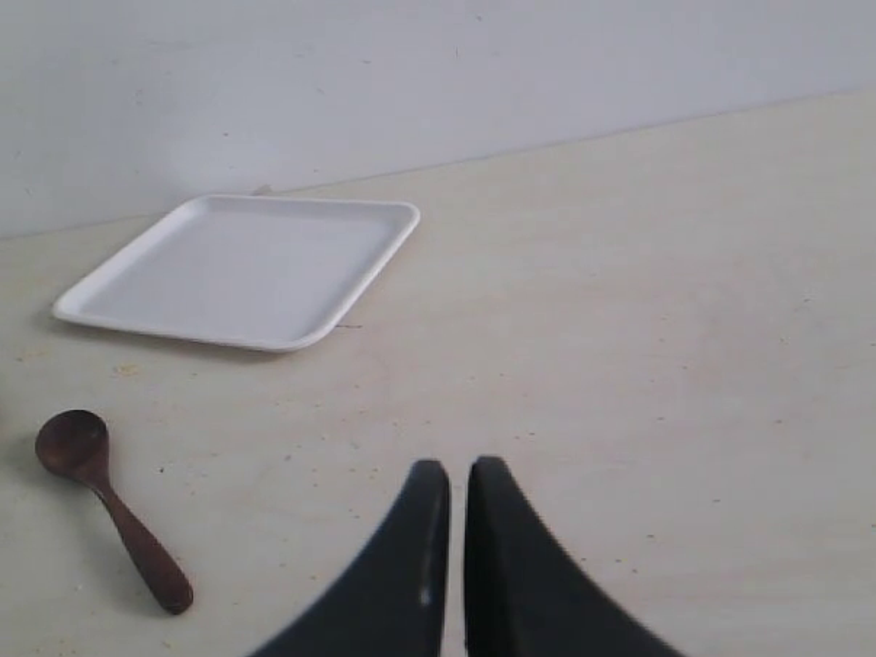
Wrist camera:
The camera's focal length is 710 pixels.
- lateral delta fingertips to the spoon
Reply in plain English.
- 0.228 metres left to line up with the spoon.
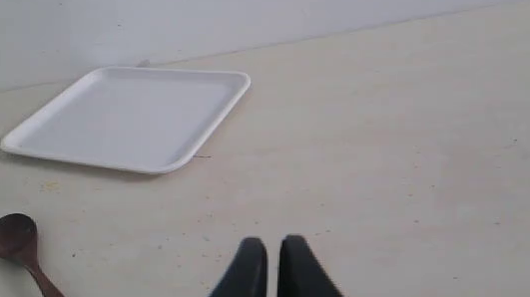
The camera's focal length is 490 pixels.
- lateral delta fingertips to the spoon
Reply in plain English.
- 0.225 metres left to line up with the spoon.
